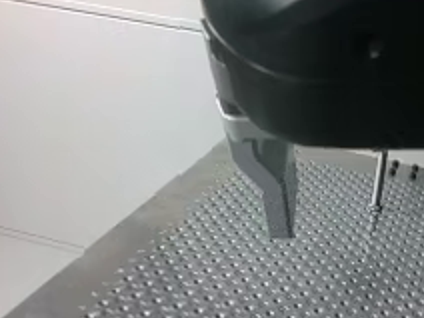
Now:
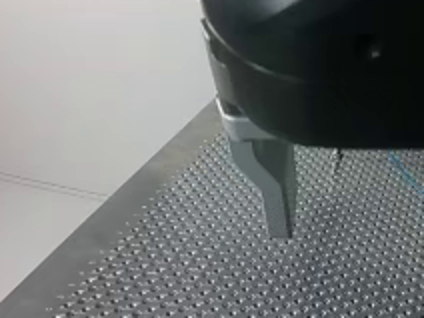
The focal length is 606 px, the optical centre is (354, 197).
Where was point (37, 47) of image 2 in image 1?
[40, 89]
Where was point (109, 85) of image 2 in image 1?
[115, 130]
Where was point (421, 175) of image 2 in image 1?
out of view
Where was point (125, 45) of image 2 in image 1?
[134, 86]
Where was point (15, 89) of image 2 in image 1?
[15, 134]
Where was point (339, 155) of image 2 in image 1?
[376, 207]
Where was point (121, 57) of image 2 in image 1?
[129, 99]
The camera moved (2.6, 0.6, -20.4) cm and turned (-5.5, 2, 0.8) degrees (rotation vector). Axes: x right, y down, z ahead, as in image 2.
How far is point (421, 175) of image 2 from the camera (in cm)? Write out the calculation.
Same point in image 1: out of view, so can't triangulate
Depth ~ 94.5 cm
